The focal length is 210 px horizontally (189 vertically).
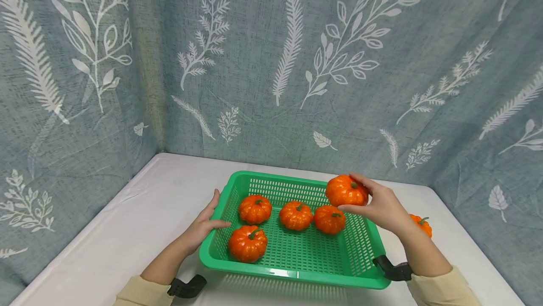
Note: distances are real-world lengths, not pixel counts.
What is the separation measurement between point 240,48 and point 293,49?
128mm

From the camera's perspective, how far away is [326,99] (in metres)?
0.59

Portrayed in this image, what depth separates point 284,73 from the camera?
532 mm

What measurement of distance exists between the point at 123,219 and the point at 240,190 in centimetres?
27.4

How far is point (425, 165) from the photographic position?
714 mm

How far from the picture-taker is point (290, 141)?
68.2 centimetres

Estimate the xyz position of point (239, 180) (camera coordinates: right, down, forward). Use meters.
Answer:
(-0.104, 0.077, 0.526)

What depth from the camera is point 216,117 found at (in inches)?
24.82

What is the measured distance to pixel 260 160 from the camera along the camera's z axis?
731 mm

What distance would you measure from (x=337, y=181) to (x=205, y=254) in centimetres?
28.1

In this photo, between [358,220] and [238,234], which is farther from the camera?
[358,220]

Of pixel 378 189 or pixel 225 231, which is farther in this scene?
pixel 225 231

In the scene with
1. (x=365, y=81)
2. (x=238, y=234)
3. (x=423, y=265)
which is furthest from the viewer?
(x=365, y=81)

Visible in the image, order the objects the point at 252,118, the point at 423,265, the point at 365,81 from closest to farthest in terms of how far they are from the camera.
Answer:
1. the point at 423,265
2. the point at 365,81
3. the point at 252,118

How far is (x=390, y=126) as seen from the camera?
2.078 ft

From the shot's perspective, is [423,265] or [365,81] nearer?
[423,265]

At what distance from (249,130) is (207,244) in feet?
1.24

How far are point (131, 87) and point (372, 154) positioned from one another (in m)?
0.71

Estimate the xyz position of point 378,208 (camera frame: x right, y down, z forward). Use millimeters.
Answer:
(164, 104, 351)

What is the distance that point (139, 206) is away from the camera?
1.727ft

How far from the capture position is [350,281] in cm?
36.6

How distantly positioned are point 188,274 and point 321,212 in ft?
1.07

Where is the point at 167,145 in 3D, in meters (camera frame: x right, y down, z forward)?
(-0.381, -0.025, 0.707)
